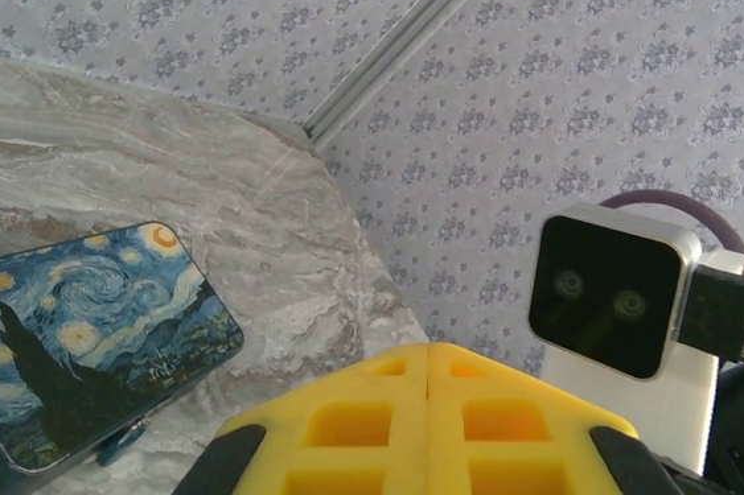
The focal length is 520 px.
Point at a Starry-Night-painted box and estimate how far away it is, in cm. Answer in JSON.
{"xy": [109, 322], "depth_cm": 34.2}
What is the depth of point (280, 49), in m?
0.76
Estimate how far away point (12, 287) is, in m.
0.31
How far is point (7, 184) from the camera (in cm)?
43.5
